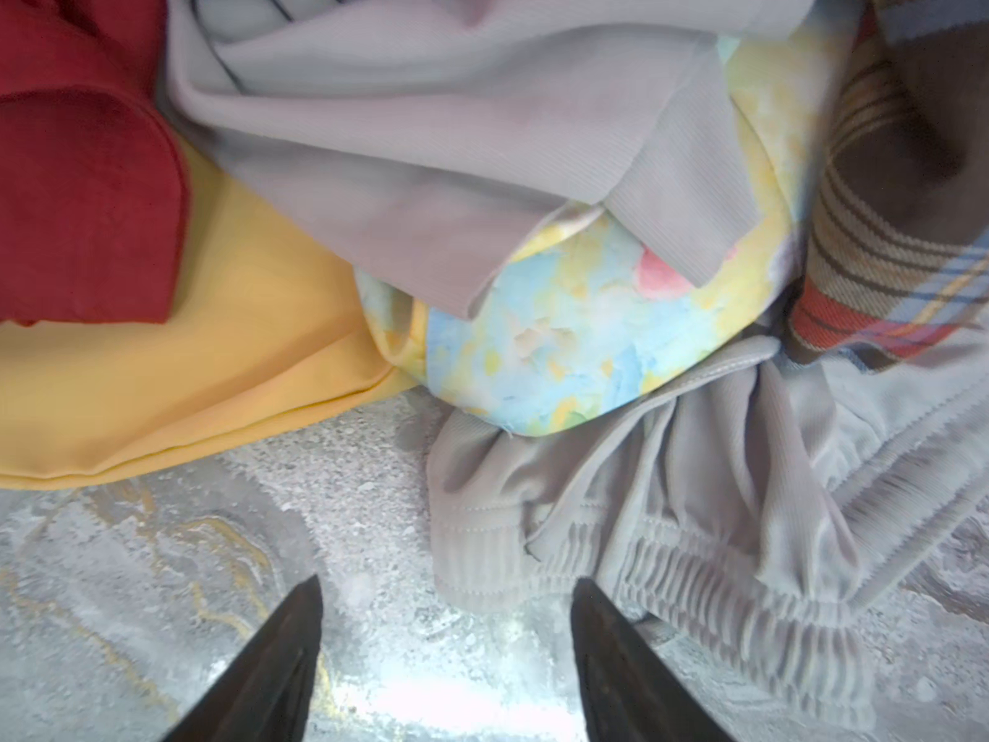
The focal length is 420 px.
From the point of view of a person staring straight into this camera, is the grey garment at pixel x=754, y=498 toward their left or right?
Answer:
Left.
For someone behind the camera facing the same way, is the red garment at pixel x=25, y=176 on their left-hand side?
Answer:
Yes.
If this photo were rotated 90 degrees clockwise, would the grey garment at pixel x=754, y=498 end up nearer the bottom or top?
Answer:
Bottom.
